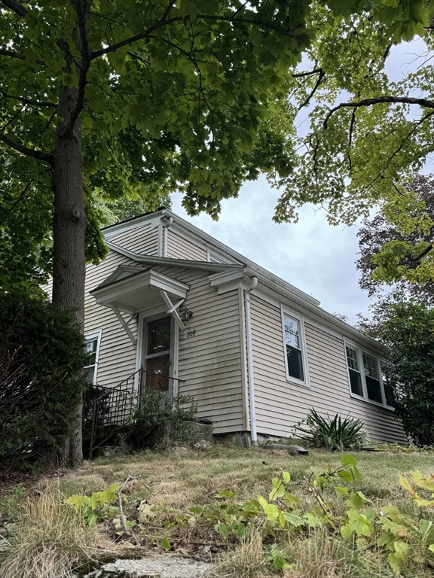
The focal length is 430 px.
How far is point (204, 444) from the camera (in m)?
7.756
